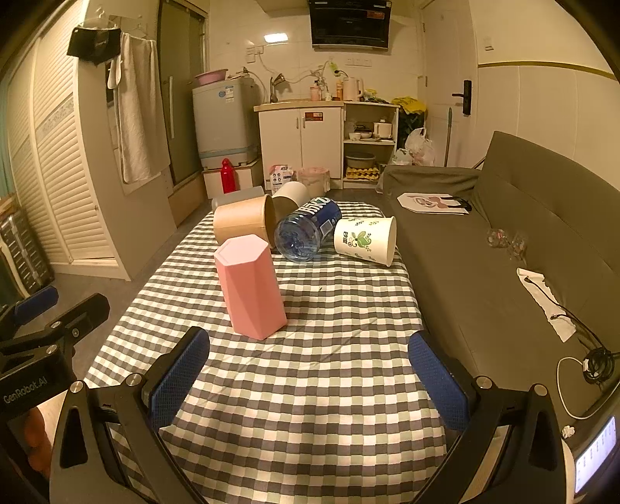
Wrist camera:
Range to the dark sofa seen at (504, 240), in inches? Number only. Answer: 27.0
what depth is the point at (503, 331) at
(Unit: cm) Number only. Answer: 43.2
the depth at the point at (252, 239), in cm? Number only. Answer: 22.6
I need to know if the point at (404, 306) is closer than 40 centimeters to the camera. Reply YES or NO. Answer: YES
